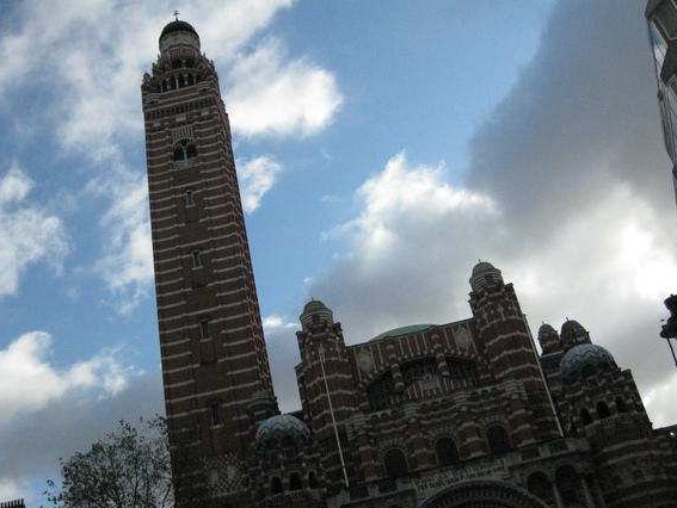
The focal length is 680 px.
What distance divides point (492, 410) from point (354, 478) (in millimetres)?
10242

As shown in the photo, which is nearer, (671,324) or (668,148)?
(671,324)

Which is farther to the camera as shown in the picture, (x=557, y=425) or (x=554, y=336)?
(x=554, y=336)

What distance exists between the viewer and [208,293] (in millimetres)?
55150

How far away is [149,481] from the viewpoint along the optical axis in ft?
112

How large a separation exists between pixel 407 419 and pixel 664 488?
50.3ft

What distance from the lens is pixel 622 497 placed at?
38.4m

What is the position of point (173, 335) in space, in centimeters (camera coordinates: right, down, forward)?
(-1302, 646, 5361)

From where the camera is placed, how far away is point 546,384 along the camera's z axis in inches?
1856

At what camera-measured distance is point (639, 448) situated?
128 ft

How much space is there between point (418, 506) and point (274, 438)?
9829mm

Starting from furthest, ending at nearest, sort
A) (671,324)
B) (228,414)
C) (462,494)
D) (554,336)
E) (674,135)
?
(554,336), (228,414), (462,494), (674,135), (671,324)

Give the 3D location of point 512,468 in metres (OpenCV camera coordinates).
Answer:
(10.31, 12.68, 39.98)

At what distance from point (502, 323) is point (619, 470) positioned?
13.3 meters

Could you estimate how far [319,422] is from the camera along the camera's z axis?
47854mm

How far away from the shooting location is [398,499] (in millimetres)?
40066

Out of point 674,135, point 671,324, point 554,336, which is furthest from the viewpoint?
point 554,336

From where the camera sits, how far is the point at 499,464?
4001 cm

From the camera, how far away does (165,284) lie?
5581cm

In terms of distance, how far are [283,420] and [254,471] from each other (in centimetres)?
465

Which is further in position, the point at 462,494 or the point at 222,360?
the point at 222,360

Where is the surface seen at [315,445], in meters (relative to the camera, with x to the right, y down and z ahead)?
(-1.49, 12.60, 44.55)

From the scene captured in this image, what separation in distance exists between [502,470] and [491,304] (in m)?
13.6
